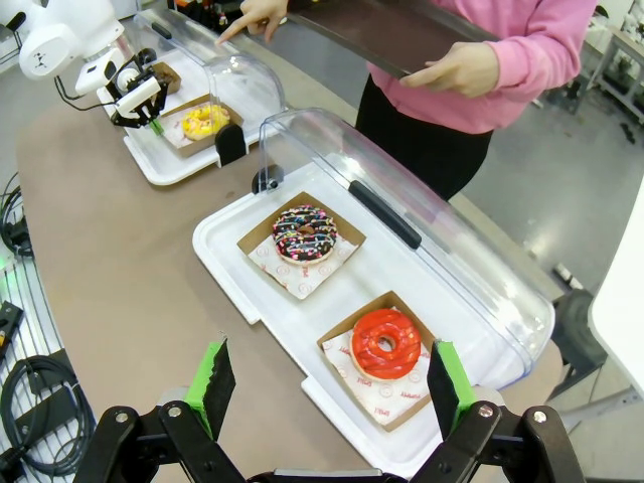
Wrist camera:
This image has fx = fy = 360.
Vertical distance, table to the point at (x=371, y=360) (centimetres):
4
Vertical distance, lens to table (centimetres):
47
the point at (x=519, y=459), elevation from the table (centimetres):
37
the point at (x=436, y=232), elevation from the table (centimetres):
20
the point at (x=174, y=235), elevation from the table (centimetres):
0
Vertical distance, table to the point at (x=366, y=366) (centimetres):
4
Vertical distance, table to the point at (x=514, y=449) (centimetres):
37
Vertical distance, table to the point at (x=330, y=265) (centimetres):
3
